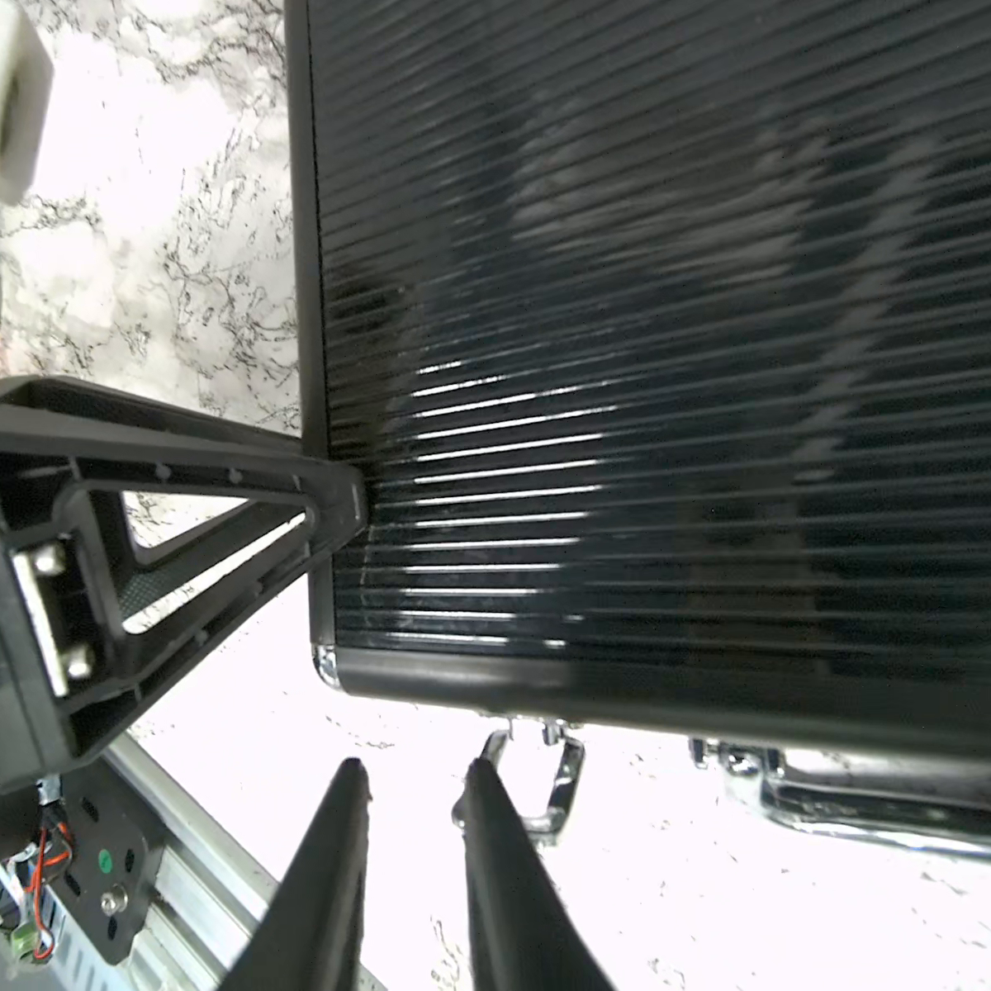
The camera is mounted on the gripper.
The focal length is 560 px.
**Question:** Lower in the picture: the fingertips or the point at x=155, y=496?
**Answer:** The fingertips.

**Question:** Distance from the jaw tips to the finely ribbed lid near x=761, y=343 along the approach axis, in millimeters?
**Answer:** 45 millimeters.

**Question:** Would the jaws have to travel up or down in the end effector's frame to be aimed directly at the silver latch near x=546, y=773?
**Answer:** Down.

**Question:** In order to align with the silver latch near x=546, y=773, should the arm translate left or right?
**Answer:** Right.

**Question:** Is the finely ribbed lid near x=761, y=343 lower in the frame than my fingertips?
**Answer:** No.

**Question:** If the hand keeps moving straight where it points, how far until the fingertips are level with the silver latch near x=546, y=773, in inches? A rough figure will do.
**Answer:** 2 inches.

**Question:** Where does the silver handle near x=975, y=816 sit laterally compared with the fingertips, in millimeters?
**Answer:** Right 126 millimeters.

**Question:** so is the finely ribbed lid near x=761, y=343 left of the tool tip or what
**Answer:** No.

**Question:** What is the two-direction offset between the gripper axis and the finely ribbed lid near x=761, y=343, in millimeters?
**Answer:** Right 65 millimeters; up 63 millimeters.

